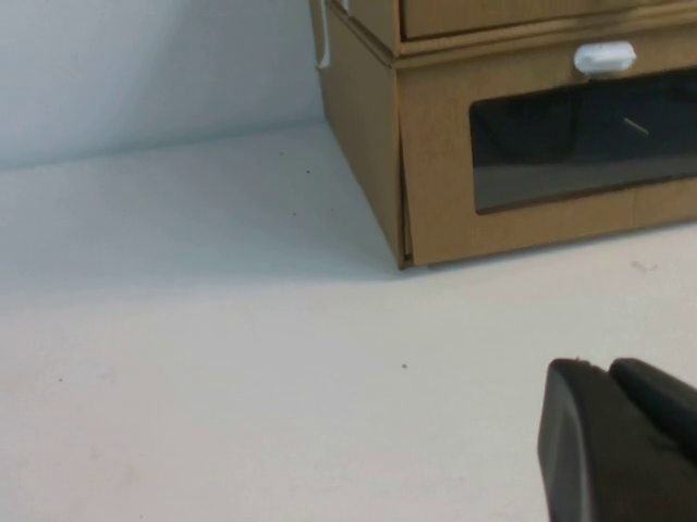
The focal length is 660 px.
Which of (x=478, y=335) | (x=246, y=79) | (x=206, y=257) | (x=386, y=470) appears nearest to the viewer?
(x=386, y=470)

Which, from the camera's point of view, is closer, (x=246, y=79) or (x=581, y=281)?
(x=581, y=281)

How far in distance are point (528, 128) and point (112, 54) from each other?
464 mm

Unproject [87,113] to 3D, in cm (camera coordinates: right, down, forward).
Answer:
(-27.6, -16.6, 72.0)

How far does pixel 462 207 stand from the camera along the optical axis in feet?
1.479

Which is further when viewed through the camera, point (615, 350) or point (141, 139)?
point (141, 139)

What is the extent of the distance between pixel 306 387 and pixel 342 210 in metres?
0.223

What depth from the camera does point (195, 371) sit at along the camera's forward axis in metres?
0.400

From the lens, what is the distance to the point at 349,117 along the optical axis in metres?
0.585

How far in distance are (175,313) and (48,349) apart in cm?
8.2

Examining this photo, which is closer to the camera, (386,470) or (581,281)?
(386,470)

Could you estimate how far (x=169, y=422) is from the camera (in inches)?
14.33

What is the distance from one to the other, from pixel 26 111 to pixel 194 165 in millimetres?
192

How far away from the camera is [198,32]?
69.7 centimetres

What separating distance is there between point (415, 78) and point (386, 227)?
0.135 meters

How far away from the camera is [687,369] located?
36.3 cm

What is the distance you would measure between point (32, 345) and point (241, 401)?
163 mm

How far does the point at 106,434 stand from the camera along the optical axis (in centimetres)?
36.1

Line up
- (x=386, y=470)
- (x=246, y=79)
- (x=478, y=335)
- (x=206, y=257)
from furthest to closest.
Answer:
(x=246, y=79)
(x=206, y=257)
(x=478, y=335)
(x=386, y=470)

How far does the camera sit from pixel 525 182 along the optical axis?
0.449 metres

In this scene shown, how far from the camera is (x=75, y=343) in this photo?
43.7 centimetres

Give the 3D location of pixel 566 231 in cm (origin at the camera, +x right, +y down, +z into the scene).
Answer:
(15.8, -2.6, 47.3)

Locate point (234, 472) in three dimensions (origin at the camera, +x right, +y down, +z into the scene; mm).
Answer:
(-54, 102, 329)
